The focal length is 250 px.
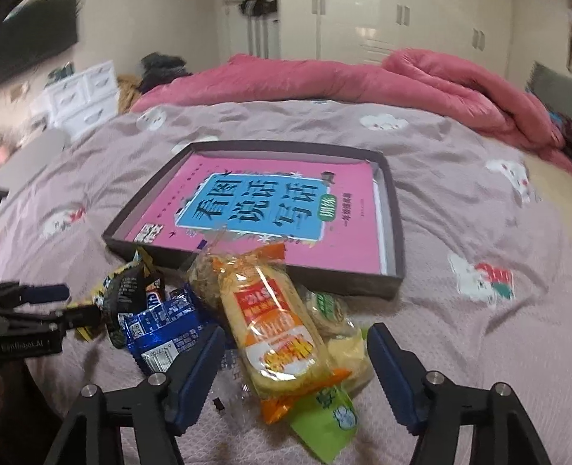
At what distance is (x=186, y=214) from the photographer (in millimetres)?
289

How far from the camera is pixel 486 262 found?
221mm

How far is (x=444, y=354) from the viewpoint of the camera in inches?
5.72

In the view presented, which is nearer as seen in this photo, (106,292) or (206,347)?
(206,347)

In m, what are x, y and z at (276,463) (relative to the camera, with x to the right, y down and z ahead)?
(-0.008, 0.137, 0.105)

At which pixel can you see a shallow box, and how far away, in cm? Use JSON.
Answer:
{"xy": [395, 236], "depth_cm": 22.3}

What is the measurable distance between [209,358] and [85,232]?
316mm

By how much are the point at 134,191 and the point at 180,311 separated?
0.907ft

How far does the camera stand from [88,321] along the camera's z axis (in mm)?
158

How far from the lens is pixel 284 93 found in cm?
68.1

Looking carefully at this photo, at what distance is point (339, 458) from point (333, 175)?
31.6 cm

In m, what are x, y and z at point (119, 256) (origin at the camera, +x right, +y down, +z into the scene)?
(-0.182, 0.021, 0.233)

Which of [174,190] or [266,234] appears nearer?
[266,234]

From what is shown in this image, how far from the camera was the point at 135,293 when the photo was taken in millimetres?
175

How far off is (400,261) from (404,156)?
23.4cm

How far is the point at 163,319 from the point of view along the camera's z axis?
154mm

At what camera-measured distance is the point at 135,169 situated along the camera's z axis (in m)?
0.366

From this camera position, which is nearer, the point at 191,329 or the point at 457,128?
the point at 191,329

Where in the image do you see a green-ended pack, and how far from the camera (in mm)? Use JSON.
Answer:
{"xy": [349, 359], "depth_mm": 133}
